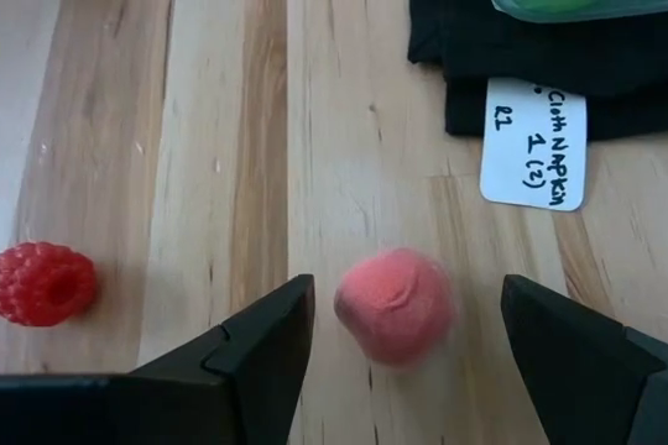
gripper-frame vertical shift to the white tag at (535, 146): Up by 0.034m.
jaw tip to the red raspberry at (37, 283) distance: 0.101m.
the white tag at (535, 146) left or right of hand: Right.
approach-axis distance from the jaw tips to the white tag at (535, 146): 0.044m.
